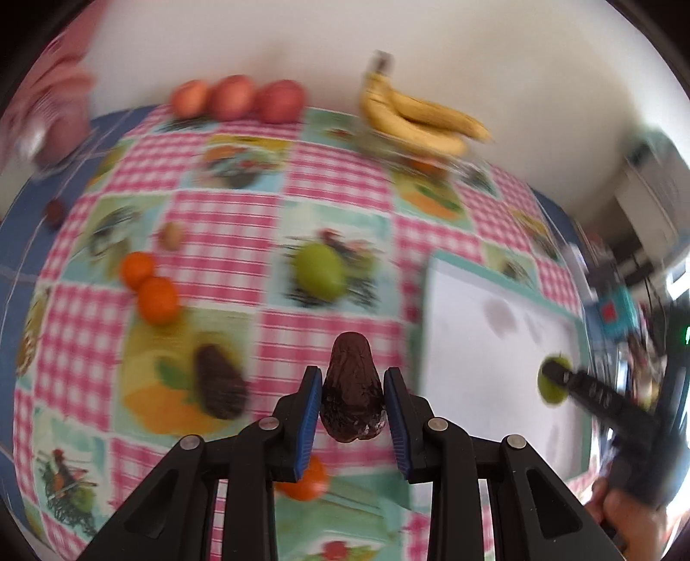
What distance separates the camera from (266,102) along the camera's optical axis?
27.9 centimetres

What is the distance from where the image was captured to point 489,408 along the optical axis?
0.723 feet

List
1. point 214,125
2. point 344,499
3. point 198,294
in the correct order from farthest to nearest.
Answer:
point 214,125 → point 198,294 → point 344,499

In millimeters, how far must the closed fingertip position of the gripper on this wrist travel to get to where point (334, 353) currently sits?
12

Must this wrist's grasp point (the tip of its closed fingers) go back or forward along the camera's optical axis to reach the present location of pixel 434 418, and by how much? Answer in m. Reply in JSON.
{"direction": "back", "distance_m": 0.048}

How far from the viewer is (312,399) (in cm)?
9.6

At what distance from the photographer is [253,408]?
0.174 m

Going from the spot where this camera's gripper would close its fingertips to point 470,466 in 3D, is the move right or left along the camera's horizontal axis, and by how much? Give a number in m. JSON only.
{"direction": "right", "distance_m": 0.034}

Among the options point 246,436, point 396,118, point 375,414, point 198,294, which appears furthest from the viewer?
point 396,118

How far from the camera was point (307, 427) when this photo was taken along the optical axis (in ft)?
0.273

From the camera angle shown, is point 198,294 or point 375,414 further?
point 198,294

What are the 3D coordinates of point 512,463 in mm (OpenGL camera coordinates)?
(48, -46, -56)

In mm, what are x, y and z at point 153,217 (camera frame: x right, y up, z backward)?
(-203, 89, -208)

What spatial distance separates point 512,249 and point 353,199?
0.783 ft

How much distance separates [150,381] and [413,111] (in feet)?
1.387

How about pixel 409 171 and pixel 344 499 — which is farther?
pixel 409 171

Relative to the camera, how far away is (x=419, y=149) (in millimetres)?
289

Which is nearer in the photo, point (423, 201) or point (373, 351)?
point (373, 351)

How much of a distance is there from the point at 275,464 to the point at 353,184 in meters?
0.290

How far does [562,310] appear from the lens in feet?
0.930

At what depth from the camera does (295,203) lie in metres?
0.255

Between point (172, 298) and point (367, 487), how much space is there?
0.677ft

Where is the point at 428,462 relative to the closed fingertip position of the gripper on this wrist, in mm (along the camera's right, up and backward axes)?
(24, -12, 64)

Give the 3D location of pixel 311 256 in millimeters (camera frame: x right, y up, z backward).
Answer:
(-30, 37, -201)

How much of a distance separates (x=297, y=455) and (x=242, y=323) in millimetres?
149

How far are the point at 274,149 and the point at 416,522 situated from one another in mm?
427

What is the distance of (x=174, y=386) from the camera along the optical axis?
0.529ft
